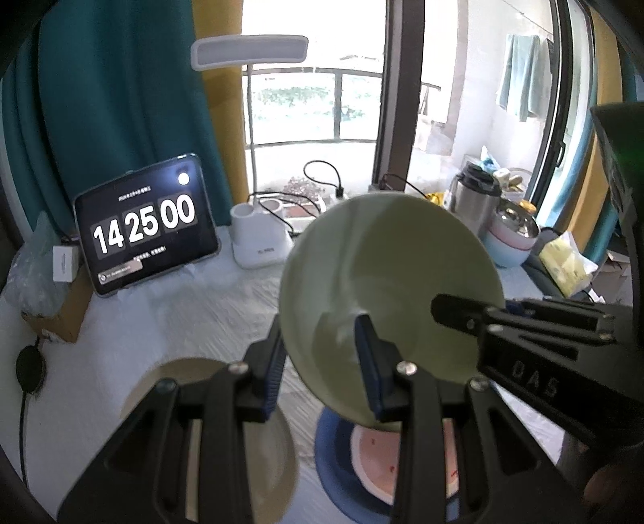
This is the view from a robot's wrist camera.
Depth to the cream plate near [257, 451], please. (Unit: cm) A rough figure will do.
18 cm
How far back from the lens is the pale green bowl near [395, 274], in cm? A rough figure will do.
16 cm
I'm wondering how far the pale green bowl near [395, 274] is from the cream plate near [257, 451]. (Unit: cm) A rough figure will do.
21 cm
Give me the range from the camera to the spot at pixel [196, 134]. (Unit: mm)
318 mm
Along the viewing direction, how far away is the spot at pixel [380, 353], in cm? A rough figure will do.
9 cm
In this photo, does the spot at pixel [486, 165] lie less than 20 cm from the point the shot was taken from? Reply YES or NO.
NO
